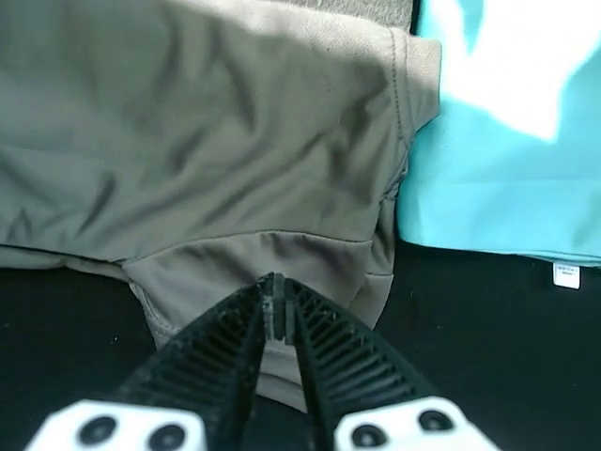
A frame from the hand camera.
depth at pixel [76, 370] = 0.256 m
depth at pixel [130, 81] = 0.221 m
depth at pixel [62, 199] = 0.233 m
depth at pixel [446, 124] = 0.218 m
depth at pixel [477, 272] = 0.262 m
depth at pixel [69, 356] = 0.254 m
